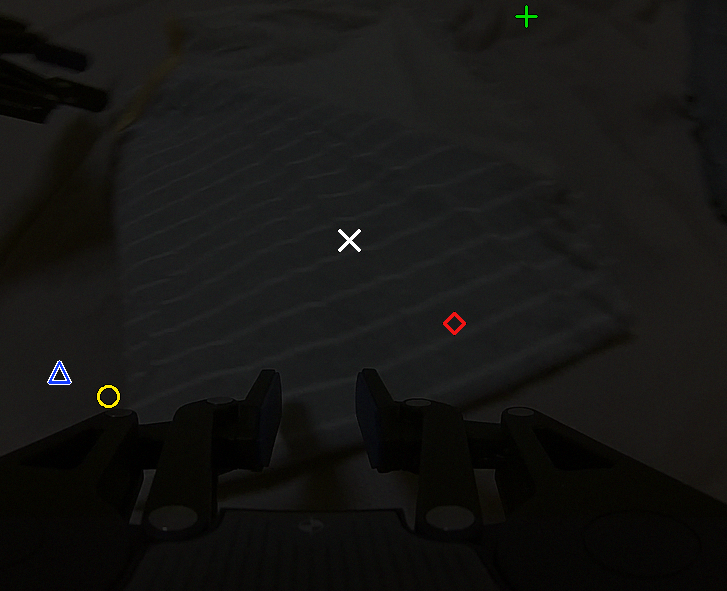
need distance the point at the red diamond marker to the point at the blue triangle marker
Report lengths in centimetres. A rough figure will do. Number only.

23

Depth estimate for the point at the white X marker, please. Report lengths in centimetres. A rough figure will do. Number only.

21

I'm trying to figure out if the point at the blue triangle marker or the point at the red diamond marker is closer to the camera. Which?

point at the red diamond marker

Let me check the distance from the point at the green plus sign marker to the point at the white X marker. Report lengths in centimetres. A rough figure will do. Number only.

23

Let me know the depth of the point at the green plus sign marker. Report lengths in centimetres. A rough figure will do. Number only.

29

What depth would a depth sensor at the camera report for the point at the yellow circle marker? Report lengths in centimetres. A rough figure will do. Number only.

23

